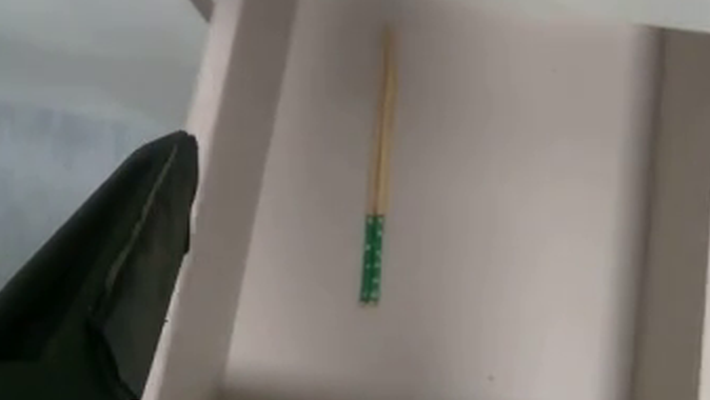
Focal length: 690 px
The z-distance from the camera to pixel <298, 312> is 22.4 inches.
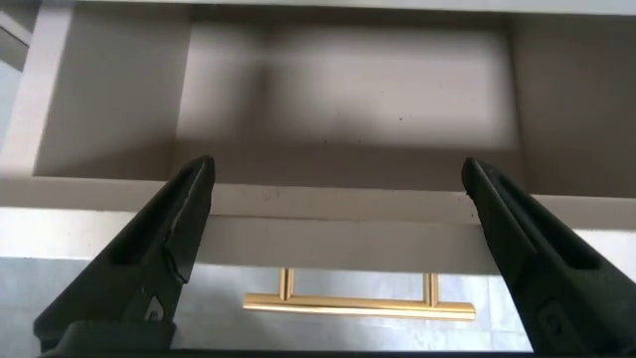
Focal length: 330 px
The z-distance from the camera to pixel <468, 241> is 4.9 inches.
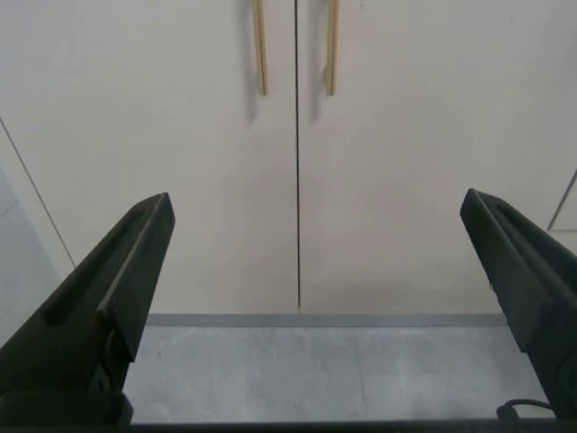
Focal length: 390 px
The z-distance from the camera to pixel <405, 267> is 26.7 inches.
